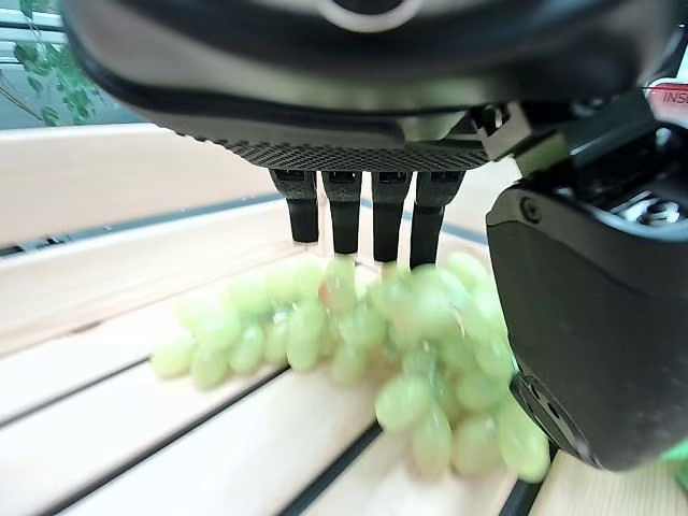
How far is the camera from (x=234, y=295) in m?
0.212

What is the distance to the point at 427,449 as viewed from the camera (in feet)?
0.483

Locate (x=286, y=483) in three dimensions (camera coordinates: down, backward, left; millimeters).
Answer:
(95, -145, 33)

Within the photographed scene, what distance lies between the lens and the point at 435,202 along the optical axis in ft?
0.427

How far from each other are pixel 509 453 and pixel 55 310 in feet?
0.924

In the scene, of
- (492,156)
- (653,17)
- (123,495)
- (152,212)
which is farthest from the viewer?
(152,212)

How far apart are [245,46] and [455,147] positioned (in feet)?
0.159

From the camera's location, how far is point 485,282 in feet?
0.560

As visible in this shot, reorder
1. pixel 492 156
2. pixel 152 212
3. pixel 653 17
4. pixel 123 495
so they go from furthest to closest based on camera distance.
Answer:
1. pixel 152 212
2. pixel 123 495
3. pixel 492 156
4. pixel 653 17

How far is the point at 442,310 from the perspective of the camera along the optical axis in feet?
0.523

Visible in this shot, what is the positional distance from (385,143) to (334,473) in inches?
5.81

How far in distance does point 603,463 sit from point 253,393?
15.9 centimetres

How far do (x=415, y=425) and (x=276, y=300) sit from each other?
11.5 cm

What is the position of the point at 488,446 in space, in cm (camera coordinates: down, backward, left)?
(7.8, -14.4, -5.7)

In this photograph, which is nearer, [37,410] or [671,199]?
[671,199]

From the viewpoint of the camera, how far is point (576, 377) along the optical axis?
0.070 meters

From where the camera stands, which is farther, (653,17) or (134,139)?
(134,139)

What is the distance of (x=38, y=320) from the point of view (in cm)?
21.0

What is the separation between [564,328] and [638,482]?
147mm

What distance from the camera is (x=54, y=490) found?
0.430 ft

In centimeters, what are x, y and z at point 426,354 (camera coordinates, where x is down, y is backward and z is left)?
(4.3, -16.6, -3.4)

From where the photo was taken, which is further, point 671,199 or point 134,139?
point 134,139

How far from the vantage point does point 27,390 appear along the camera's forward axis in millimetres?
175
